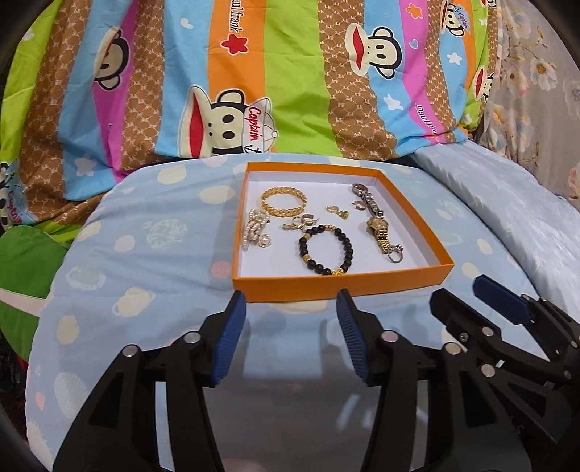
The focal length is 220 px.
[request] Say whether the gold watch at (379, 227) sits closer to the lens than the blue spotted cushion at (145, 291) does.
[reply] No
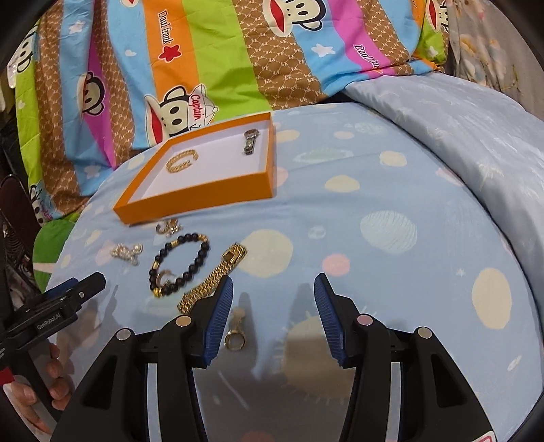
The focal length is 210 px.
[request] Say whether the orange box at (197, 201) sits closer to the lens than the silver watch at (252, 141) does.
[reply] Yes
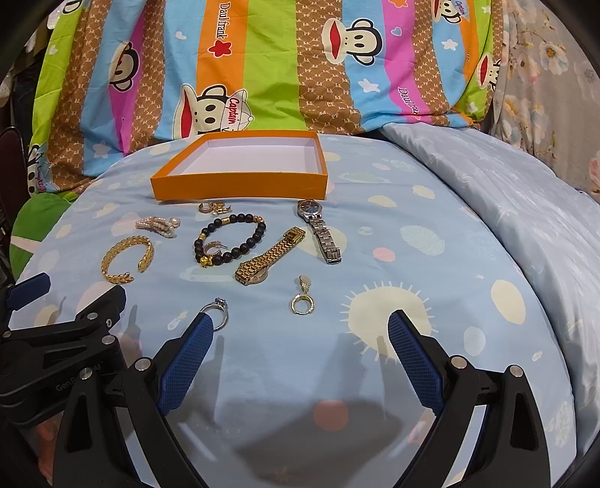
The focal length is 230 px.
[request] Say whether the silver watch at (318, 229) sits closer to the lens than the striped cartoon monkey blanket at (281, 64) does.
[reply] Yes
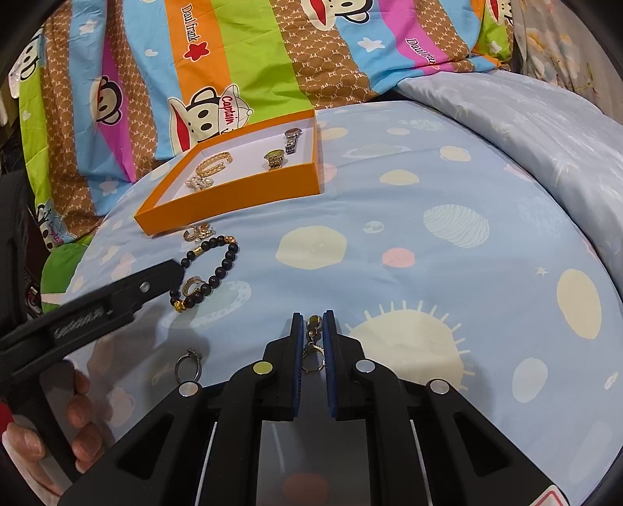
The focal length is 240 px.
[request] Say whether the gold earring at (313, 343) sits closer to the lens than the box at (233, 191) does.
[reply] Yes
